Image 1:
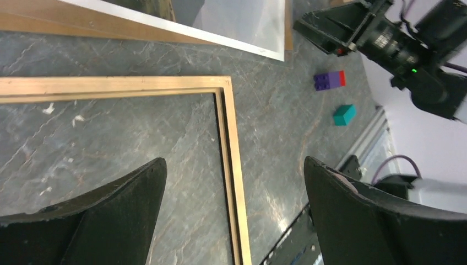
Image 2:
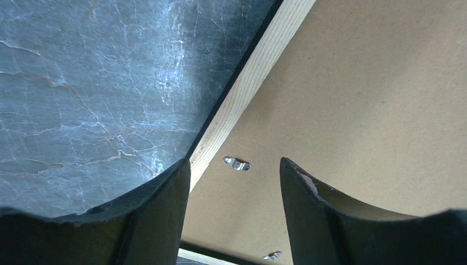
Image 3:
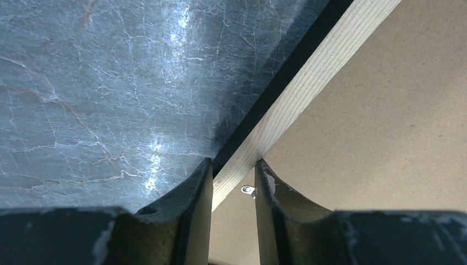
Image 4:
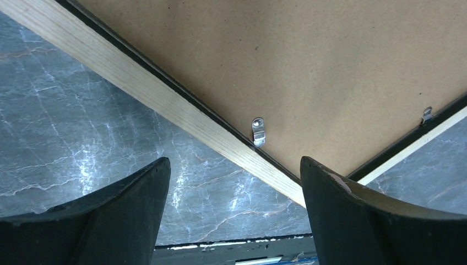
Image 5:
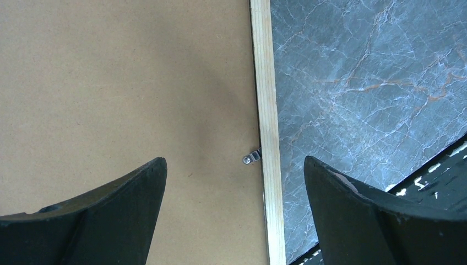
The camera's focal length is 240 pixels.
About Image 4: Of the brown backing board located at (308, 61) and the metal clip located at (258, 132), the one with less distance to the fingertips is the metal clip.
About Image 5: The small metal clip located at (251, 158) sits 0.204 meters from the camera.
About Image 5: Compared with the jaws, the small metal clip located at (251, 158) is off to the right.
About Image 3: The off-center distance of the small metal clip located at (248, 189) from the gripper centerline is 0.010 meters right.
